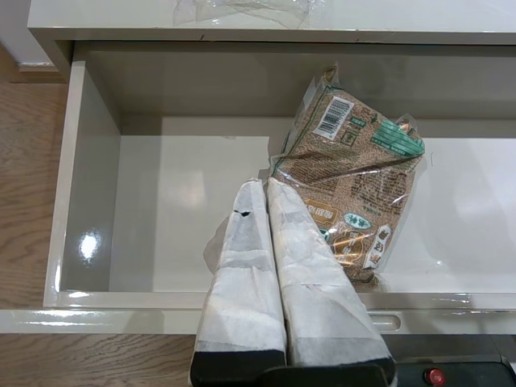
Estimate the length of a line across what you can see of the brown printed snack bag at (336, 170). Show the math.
Real span ≈ 18.0 cm
Opposite edges: (284, 143), (404, 206)
Apparent span = √((404 − 284)² + (206 − 143)²) = 136 px
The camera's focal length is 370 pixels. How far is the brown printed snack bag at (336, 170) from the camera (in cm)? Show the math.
Distance from the camera = focal length × real span ÷ apparent span = 370 × 18.0 ÷ 136 = 49.0 cm
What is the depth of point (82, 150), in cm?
41.8
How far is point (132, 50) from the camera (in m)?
0.412
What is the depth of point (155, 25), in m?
0.373
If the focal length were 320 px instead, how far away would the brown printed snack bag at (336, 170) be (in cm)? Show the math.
Distance from the camera = focal length × real span ÷ apparent span = 320 × 18.0 ÷ 136 = 42.4 cm
